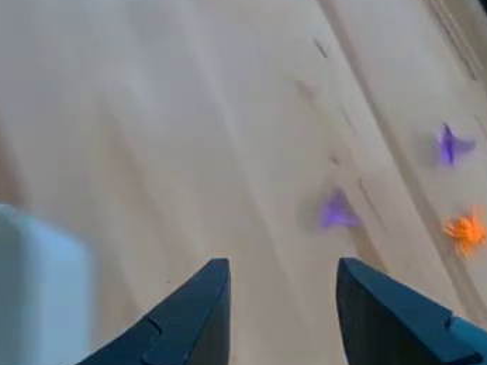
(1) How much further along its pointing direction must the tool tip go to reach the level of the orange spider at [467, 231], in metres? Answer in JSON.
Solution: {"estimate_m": 0.153}
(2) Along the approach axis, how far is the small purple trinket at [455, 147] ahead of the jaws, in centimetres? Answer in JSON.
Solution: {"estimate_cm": 17.9}
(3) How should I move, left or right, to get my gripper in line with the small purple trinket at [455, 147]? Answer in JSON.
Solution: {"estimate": "right"}
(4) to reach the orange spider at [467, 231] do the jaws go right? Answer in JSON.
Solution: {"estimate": true}
